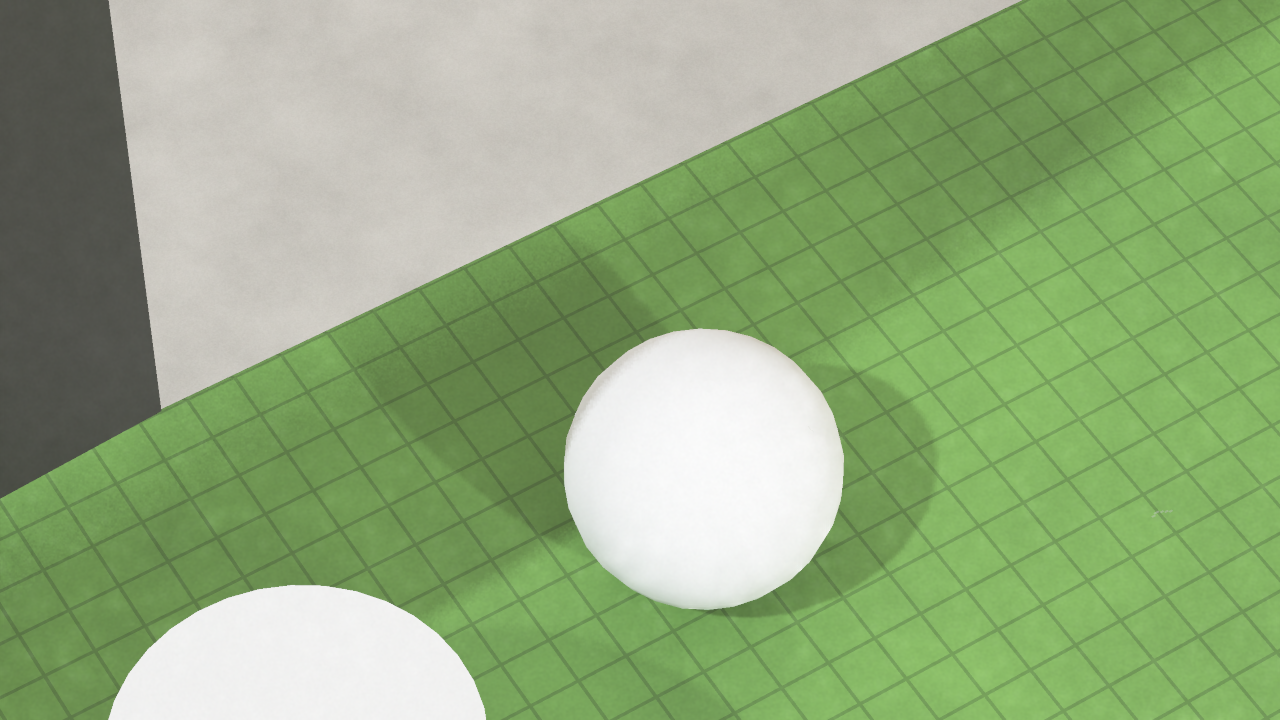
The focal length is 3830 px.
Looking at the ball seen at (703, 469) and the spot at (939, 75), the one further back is the spot at (939, 75).
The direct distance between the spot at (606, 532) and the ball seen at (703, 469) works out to 22 mm.
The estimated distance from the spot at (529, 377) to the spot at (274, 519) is 54 mm.
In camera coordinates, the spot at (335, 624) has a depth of 305 mm.
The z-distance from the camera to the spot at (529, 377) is 693 mm.
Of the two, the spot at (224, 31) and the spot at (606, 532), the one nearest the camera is the spot at (606, 532).
